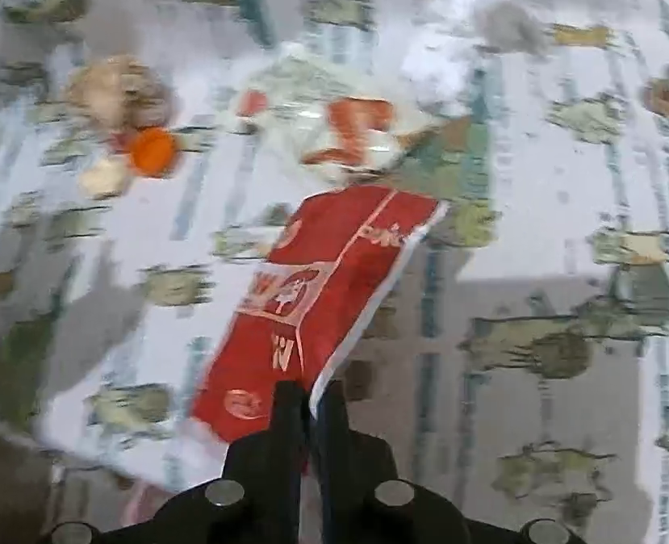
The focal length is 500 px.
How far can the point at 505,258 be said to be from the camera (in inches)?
8.05

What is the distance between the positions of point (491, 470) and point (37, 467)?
586 mm

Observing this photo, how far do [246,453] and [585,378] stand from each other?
0.469ft

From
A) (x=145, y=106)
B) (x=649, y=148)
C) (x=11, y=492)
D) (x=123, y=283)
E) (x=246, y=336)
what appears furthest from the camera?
(x=11, y=492)

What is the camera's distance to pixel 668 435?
155mm

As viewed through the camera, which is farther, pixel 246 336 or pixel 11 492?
pixel 11 492

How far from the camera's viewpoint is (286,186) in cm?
25.0

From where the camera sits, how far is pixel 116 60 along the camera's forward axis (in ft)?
0.85

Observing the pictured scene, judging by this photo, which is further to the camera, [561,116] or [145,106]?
[145,106]

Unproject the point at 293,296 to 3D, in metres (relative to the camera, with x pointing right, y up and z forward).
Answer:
(-0.011, -0.007, 0.138)

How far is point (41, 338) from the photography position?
25.3 centimetres

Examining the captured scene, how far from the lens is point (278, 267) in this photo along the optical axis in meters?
0.15

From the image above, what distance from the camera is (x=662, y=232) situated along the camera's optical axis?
189mm

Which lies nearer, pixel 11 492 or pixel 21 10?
pixel 21 10

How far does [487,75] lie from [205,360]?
0.21m

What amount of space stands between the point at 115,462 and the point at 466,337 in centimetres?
17.2

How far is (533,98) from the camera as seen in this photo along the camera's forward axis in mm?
235

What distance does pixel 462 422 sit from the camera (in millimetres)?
181

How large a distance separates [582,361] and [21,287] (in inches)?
12.47

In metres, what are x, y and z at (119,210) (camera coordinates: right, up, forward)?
(-0.129, 0.037, 0.277)

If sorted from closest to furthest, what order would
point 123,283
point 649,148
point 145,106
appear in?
point 649,148, point 123,283, point 145,106

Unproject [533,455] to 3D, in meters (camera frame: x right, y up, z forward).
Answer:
(0.076, -0.069, 0.169)

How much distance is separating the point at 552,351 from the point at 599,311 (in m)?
0.03
